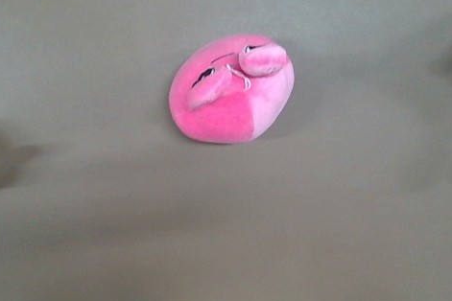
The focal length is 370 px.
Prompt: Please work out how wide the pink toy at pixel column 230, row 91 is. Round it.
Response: I'd estimate 0.18 m.

